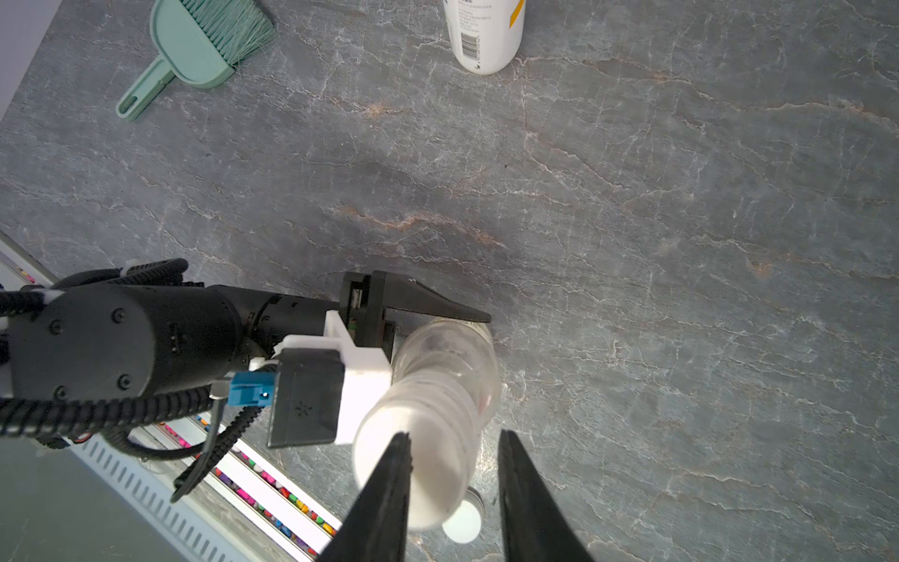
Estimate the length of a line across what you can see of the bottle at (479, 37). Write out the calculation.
Actual size ≈ 6.1 cm
Edges: (450, 37), (521, 37)
Size in the image = 521 - 450 = 71 px
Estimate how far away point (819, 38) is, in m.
0.27
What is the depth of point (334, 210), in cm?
32.1
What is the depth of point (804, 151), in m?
0.27
